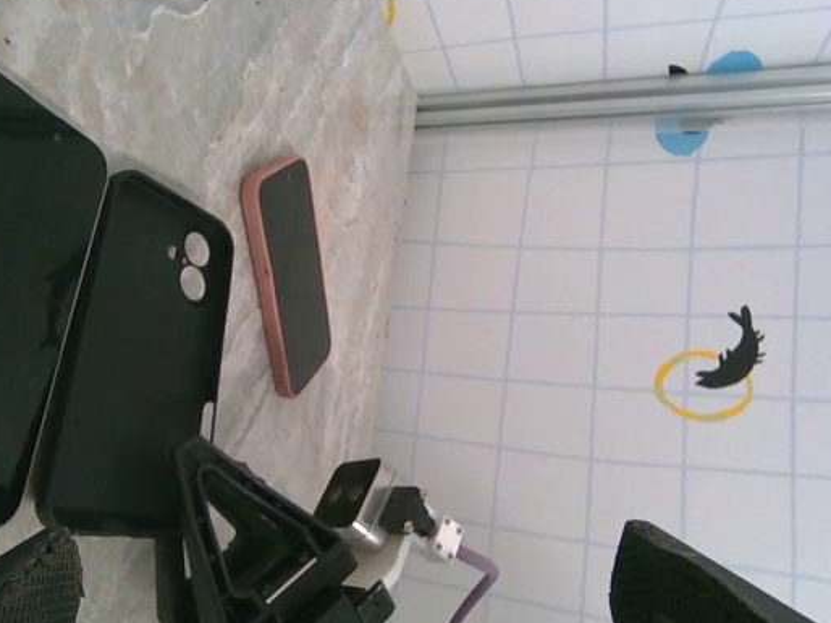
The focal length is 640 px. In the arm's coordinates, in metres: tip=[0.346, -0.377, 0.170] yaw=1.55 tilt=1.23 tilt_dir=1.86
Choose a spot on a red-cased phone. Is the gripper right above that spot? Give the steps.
Red-cased phone: pixel (288, 274)
Spot straight below the gripper: left of the picture
Error right in the picture ≈ 0.279 m
Error up in the picture ≈ 0.017 m
Picture right, in the arm's axes = (cos(yaw), sin(yaw)) = (cos(1.55), sin(1.55)) = (0.021, 1.000)
Picture up, in the arm's axes = (-sin(yaw), cos(yaw)) = (-1.000, 0.021)
Move = error right · picture right + error up · picture up = 0.279 · (0.021, 1.000) + 0.017 · (-1.000, 0.021) = (-0.011, 0.279) m
Target = tip + move = (0.346, -0.377) + (-0.011, 0.279) = (0.335, -0.098) m
Distance to move = √((-0.011)² + 0.279²) = 0.279 m
Lined up (within 0.02 m)? 0.279 ≥ 0.02, so no
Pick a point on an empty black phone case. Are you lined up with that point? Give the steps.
Empty black phone case: pixel (138, 355)
Spot straight below the gripper: left of the picture
Error right in the picture ≈ 0.144 m
Error up in the picture ≈ -0.008 m
Picture right, in the arm's axes = (cos(yaw), sin(yaw)) = (cos(1.55), sin(1.55)) = (0.021, 1.000)
Picture up, in the arm's axes = (-sin(yaw), cos(yaw)) = (-1.000, 0.021)
Move = error right · picture right + error up · picture up = 0.144 · (0.021, 1.000) + (-0.008) · (-1.000, 0.021) = (0.011, 0.144) m
Target = tip + move = (0.346, -0.377) + (0.011, 0.144) = (0.357, -0.233) m
Distance to move = √(0.011² + 0.144²) = 0.144 m
Lined up (within 0.02 m)? 0.144 ≥ 0.02, so no
